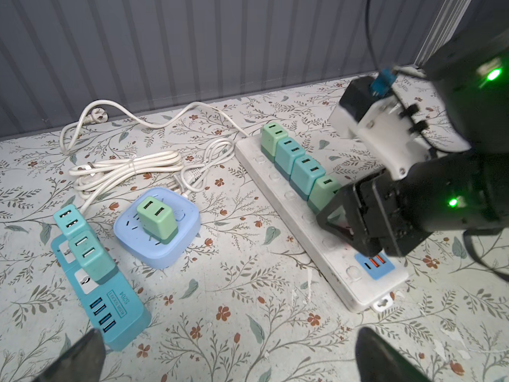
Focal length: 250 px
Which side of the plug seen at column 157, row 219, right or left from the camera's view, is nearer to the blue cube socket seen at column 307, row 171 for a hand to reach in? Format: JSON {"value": "right"}
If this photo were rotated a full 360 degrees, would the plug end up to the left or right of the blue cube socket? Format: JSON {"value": "left"}
